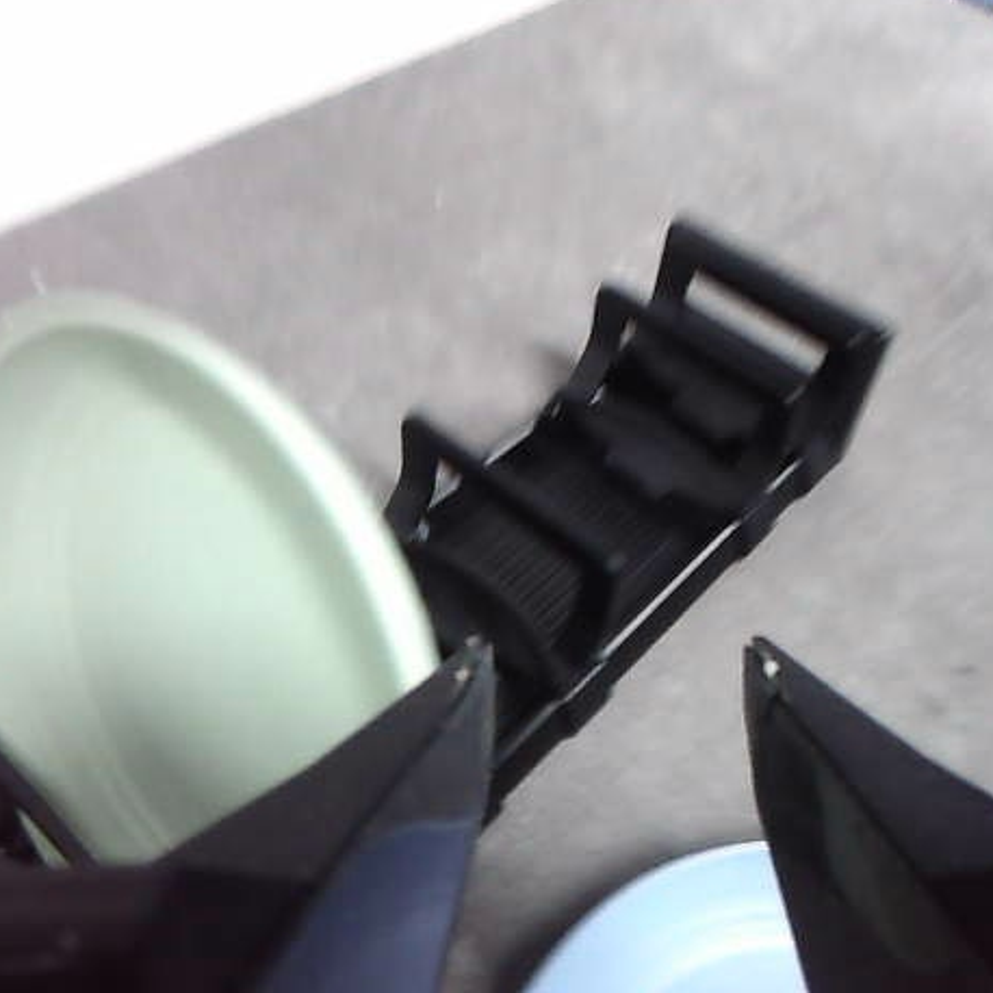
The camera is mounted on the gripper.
The plate @ 181,601 lies to the gripper's left.
To be level with the plate @ 181,601, the gripper must still advance 13.2cm.
